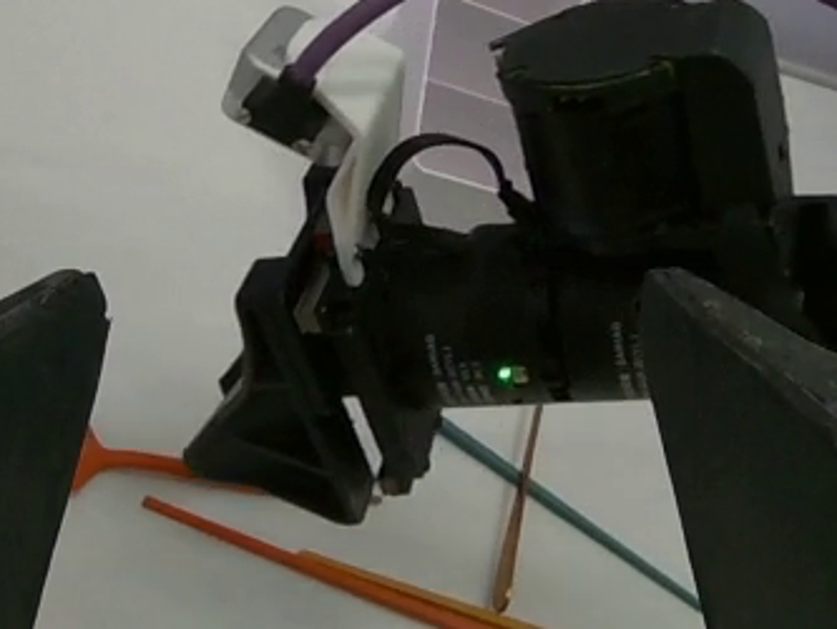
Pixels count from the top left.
Measure the gap from the fingertips to the teal stick. [mm]
Answer:
Around 384 millimeters
